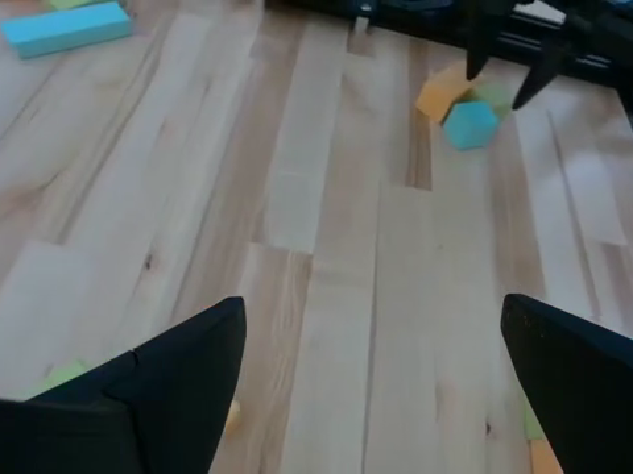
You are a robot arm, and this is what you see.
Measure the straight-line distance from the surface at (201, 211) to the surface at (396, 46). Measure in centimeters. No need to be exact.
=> About 28 centimeters
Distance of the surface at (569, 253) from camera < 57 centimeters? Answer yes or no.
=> Yes
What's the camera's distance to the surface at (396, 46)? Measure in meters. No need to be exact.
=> About 0.44 meters
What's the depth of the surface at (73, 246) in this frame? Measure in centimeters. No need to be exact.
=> About 27 centimeters
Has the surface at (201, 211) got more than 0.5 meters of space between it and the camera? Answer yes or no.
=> No
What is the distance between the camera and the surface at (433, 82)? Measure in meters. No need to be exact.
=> About 0.38 meters
